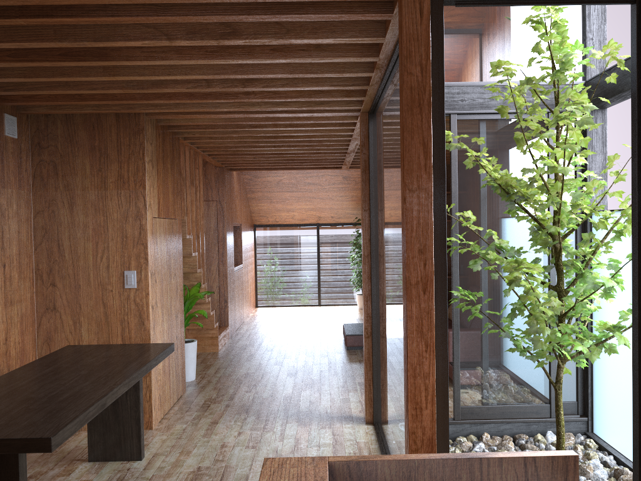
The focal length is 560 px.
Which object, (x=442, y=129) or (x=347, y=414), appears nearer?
(x=442, y=129)

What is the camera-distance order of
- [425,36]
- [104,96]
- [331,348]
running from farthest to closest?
[331,348], [104,96], [425,36]

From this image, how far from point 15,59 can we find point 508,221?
3.27 metres

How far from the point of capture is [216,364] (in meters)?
6.04

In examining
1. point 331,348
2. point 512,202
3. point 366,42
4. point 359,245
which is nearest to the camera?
point 366,42

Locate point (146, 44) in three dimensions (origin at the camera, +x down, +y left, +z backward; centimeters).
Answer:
(-90, 83, -250)

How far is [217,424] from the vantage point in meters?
4.16

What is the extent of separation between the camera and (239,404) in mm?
4635

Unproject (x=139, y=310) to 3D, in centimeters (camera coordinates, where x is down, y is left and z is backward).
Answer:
(49, 138, -405)

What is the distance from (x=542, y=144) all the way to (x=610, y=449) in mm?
2279

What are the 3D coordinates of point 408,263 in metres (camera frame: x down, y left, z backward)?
(0.07, -0.28, -1.99)

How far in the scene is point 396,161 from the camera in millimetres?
2794

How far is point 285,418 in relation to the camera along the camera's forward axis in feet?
14.0

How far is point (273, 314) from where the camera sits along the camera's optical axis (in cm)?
950

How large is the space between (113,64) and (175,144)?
2094 millimetres

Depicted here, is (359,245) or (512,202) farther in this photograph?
(359,245)

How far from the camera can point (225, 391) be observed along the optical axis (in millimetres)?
5023

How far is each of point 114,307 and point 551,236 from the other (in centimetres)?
301

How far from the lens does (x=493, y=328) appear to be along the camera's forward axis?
4132 millimetres

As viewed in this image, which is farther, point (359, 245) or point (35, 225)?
point (359, 245)

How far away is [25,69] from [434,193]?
2.37 meters

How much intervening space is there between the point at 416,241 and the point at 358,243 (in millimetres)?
7757

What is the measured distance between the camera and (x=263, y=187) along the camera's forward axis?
30.7 feet
